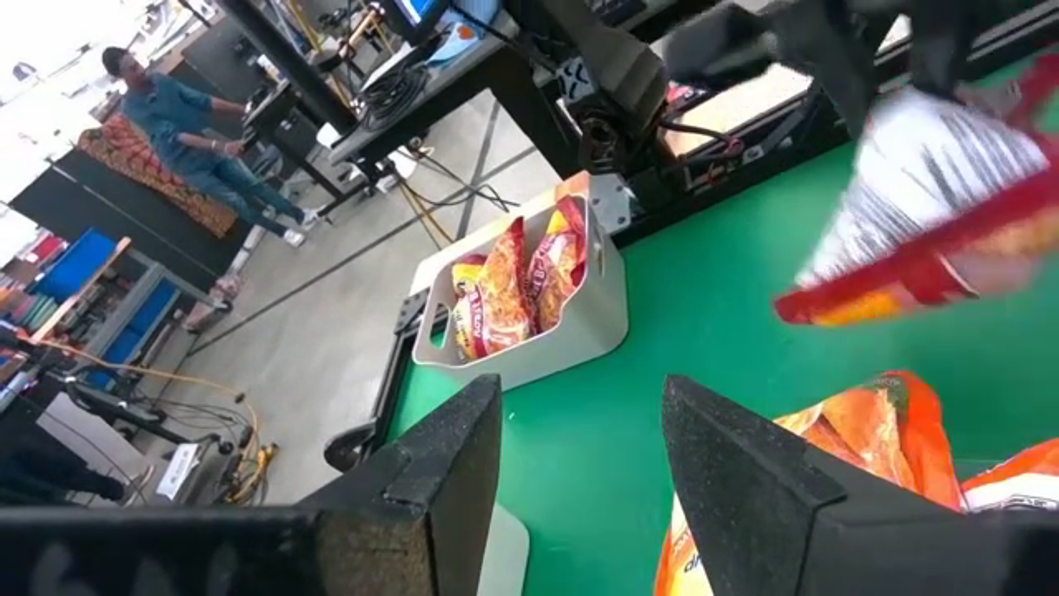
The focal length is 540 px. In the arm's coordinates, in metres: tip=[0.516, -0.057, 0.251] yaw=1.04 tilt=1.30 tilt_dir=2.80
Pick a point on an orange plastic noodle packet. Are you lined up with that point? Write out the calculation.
Orange plastic noodle packet: at (490, 313)
Spot straight below the gripper: below the image
Error right in the image ≈ -0.177 m
Error up in the image ≈ 0.308 m
Image right, in the arm's axes = (cos(yaw), sin(yaw)) = (cos(1.04), sin(1.04)) = (0.506, 0.862)
Image up, in the arm's axes = (-sin(yaw), cos(yaw)) = (-0.862, 0.506)
Move = error right × image right + error up × image up = -0.177 × (0.506, 0.862) + 0.308 × (-0.862, 0.506) = (-0.355, 0.003) m
Target = tip + move = (0.516, -0.057) + (-0.355, 0.003) = (0.161, -0.054) m
Length of the move = √((-0.355)² + 0.003²) = 0.355 m
Lined up (within 0.02 m)? 0.355 ≥ 0.02, so no
